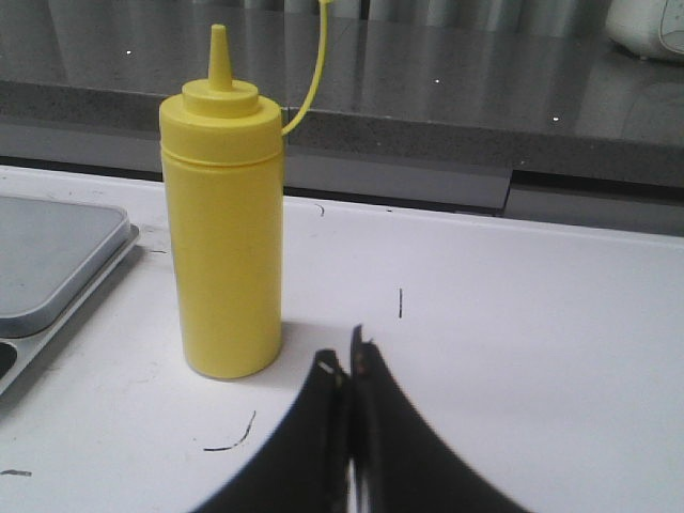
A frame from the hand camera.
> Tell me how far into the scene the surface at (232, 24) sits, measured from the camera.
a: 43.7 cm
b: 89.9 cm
b: 89.9 cm
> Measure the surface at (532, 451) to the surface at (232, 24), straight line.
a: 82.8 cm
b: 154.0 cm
a: 82.8 cm
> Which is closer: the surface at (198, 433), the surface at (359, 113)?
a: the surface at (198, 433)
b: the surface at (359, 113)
a: the surface at (198, 433)
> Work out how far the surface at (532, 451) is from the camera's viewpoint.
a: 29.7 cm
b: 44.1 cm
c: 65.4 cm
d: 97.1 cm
a: 29.7 cm
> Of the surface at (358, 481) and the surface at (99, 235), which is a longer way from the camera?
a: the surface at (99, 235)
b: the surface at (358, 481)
a: the surface at (99, 235)
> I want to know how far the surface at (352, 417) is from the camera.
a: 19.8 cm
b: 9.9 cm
b: 9.9 cm
